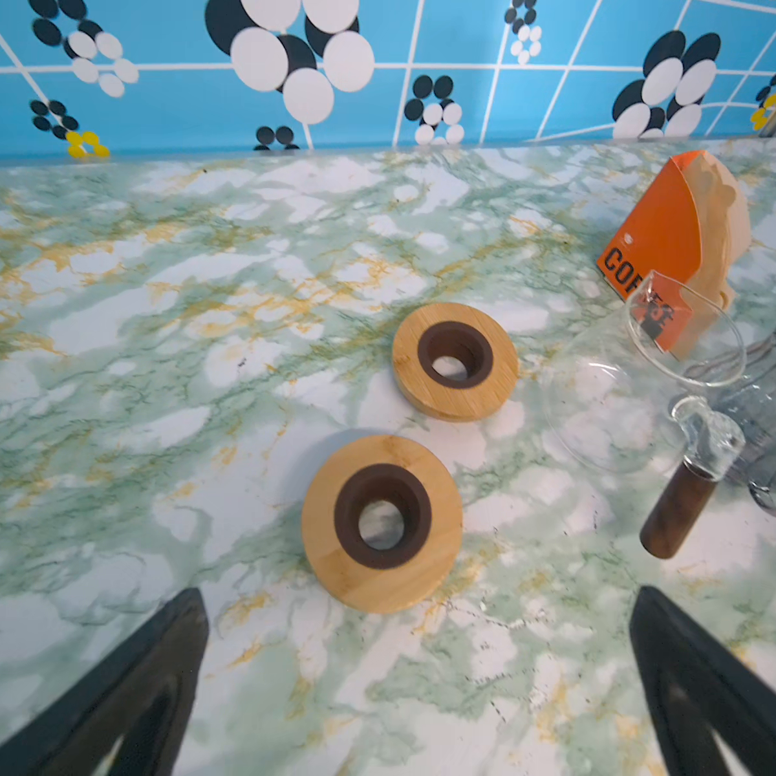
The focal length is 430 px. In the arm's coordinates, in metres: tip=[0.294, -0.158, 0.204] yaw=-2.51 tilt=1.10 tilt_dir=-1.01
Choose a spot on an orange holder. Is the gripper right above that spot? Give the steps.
Orange holder: pixel (642, 228)
Going straight down, the gripper lands at: (367, 663)
Offset right in the picture ≈ 0.229 m
Offset up in the picture ≈ 0.305 m
Picture right, in the arm's axes = (cos(yaw), sin(yaw)) = (cos(-2.51), sin(-2.51)) = (-0.807, -0.590)
Picture up, in the arm's axes = (-sin(yaw), cos(yaw)) = (0.590, -0.807)
Move = offset right · picture right + offset up · picture up = 0.229 · (-0.807, -0.590) + 0.305 · (0.590, -0.807) = (-0.005, -0.381) m
Target = tip + move = (0.294, -0.158) + (-0.005, -0.381) = (0.289, -0.539) m
Distance to move = √((-0.005)² + (-0.381)²) = 0.381 m
Lined up (within 0.02 m)? 0.381 ≥ 0.02, so no
